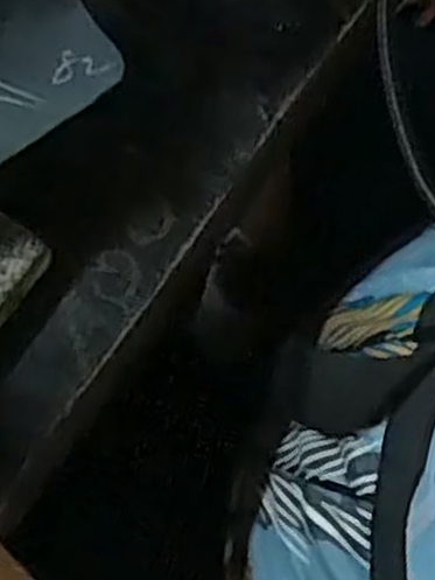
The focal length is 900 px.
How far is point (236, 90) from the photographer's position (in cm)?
34.0

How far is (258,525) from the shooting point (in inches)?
16.10

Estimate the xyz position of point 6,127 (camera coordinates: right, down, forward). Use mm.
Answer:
(-67, -51, 278)

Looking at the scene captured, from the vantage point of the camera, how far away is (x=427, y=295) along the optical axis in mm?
370

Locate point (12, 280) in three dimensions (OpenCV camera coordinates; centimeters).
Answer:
(-6.8, -0.3, 29.4)

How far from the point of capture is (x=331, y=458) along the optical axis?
365 mm

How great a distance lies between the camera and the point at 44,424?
1.005 ft

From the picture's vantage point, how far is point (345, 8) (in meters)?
0.352

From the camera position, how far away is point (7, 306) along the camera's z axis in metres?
0.294

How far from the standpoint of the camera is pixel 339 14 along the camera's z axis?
0.352 metres

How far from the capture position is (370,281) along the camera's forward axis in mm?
400
